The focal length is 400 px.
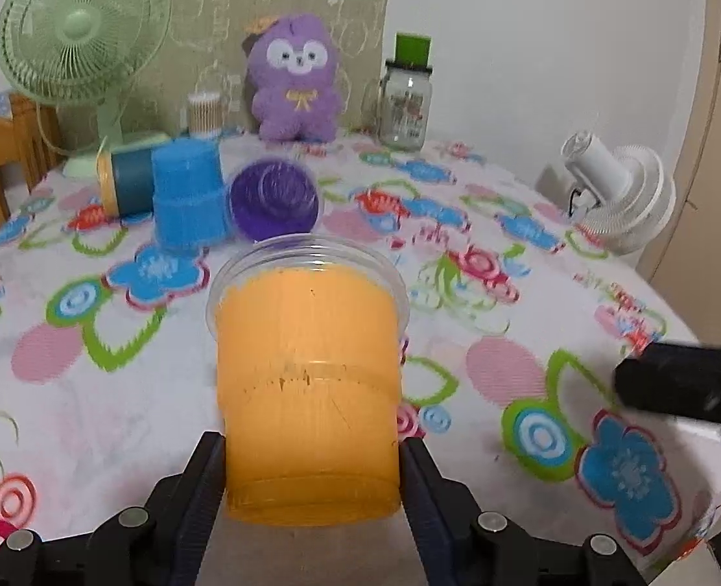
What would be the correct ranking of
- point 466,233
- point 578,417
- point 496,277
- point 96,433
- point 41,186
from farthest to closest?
point 41,186 → point 466,233 → point 496,277 → point 578,417 → point 96,433

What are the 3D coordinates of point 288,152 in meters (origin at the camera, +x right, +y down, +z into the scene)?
(-0.096, -0.200, 0.532)

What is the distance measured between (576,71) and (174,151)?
92.4 cm

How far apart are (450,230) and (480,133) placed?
0.525 meters

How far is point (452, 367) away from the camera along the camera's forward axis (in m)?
0.231

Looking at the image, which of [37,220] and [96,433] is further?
[37,220]

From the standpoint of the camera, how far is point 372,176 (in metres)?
0.477

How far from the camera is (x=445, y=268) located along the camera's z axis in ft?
1.054

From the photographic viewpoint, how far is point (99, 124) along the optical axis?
0.445 metres

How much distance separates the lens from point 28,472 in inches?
5.06

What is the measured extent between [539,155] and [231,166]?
2.419 feet

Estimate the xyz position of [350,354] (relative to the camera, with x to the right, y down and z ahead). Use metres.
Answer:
(-0.003, 0.017, 0.109)

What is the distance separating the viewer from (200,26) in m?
0.503

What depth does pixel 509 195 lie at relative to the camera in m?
0.507

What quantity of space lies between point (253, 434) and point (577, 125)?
1053mm

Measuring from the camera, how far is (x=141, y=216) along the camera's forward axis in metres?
0.344

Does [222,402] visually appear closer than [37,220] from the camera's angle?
Yes

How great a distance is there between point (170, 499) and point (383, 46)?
29.23 inches

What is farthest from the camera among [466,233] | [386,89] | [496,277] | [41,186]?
[386,89]

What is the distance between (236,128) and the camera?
2.055ft

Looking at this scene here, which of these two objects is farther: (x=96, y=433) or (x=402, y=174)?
(x=402, y=174)

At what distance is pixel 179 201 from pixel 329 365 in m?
0.224

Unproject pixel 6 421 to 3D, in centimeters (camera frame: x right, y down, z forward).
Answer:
(-19.5, 6.6, 14.6)
